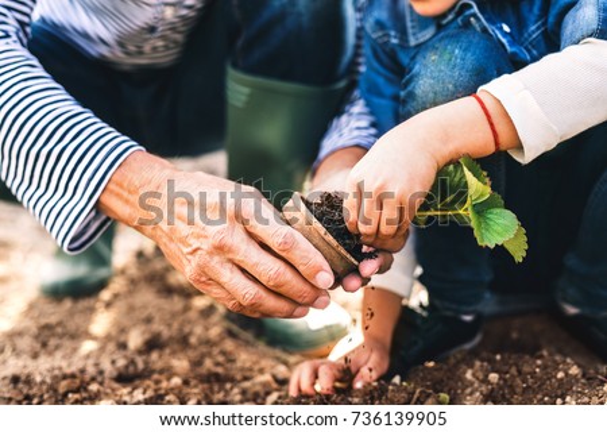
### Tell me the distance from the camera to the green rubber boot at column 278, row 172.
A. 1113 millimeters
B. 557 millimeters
A

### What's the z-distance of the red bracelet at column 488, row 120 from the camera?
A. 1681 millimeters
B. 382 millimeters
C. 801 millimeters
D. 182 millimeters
C

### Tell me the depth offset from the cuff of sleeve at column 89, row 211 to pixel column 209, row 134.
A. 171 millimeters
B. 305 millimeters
B

